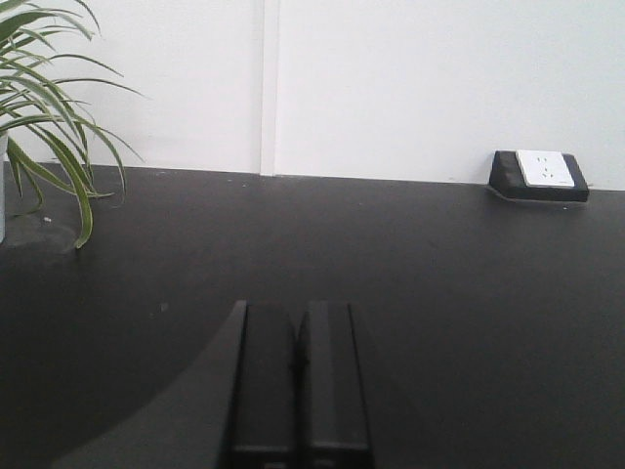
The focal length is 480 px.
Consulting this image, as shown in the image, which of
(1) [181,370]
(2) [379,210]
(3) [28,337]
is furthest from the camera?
(2) [379,210]

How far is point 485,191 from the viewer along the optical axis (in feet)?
2.904

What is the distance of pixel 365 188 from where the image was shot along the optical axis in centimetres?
86.6

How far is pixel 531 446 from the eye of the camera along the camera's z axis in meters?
0.328

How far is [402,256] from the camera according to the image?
601 mm

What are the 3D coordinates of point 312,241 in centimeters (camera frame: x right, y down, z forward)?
(1.4, 3.5, 63.0)

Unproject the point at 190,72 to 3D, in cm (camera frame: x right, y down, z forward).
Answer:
(-19.3, -24.9, 84.7)

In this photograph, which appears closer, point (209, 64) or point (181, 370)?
point (181, 370)

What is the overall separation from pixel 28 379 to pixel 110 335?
0.071 m

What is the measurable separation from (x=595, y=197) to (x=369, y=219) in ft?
1.496

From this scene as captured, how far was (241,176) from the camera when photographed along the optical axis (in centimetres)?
88.8

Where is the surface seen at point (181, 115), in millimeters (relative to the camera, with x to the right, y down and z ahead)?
(-217, -179, 873)

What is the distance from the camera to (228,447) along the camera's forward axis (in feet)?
0.227

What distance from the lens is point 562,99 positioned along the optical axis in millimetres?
875

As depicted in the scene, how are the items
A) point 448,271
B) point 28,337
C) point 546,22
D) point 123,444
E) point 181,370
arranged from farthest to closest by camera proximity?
point 546,22 > point 448,271 > point 28,337 > point 181,370 > point 123,444

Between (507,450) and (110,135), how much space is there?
0.794 m

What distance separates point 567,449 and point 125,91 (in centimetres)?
81.2

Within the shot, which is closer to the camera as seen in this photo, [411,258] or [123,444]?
[123,444]

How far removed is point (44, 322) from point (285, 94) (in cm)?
57.0

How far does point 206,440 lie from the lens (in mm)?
69

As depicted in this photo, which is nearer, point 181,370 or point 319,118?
point 181,370

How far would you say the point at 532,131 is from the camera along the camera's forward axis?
2.939ft

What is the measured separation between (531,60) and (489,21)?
103 millimetres
